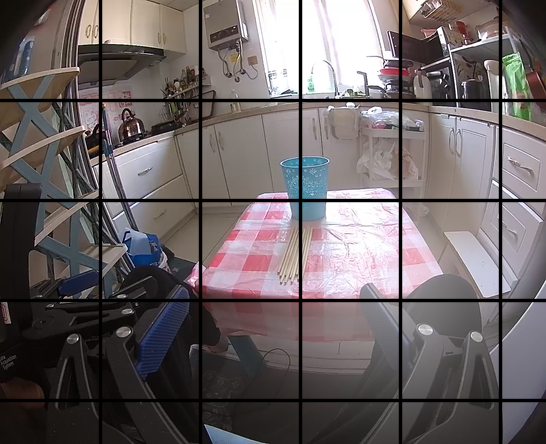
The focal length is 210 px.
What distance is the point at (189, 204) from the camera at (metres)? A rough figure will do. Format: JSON {"answer_m": 1.7}
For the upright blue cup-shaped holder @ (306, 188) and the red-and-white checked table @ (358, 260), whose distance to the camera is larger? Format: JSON {"answer": "upright blue cup-shaped holder"}
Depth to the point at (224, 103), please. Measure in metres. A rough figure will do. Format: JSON {"answer_m": 1.7}
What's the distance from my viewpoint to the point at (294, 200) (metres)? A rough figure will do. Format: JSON {"answer_m": 0.6}
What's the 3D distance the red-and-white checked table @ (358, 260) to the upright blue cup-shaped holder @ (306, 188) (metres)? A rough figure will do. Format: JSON {"answer_m": 0.2}
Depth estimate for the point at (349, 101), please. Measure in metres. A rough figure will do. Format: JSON {"answer_m": 1.0}
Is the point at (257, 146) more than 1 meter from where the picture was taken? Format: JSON {"answer": true}
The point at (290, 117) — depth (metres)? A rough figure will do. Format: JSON {"answer_m": 1.2}
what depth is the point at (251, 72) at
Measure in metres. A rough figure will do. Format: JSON {"answer_m": 1.5}
